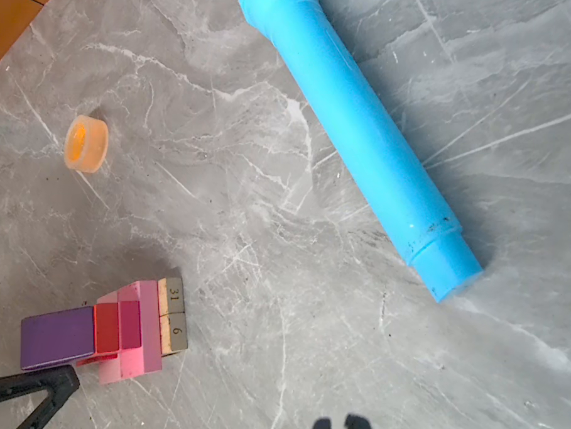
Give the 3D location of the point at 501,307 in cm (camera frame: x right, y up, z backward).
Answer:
(9.8, -3.9, -18.3)

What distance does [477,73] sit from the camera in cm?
20.1

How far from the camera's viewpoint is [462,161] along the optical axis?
0.202m

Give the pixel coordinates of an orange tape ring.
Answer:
(87, 144)

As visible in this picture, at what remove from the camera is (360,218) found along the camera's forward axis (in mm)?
239

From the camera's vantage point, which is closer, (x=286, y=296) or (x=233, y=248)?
(x=286, y=296)

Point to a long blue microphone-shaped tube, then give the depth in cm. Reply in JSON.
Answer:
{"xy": [357, 120], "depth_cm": 20.7}

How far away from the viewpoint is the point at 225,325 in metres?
0.301

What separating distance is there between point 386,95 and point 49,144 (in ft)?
1.460

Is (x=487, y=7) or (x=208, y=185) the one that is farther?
(x=208, y=185)

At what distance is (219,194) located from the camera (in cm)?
32.2

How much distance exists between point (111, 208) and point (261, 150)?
19.3cm

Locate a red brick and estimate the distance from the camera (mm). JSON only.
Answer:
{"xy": [107, 328], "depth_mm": 298}

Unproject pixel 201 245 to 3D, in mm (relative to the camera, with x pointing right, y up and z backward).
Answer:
(-60, -21, -328)

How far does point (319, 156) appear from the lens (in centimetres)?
26.3

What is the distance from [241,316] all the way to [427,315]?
13.2 cm

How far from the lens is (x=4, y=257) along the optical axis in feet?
1.895

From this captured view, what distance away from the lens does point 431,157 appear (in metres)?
0.213

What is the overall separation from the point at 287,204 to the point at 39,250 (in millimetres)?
361

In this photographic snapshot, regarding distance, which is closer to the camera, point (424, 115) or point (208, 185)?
point (424, 115)
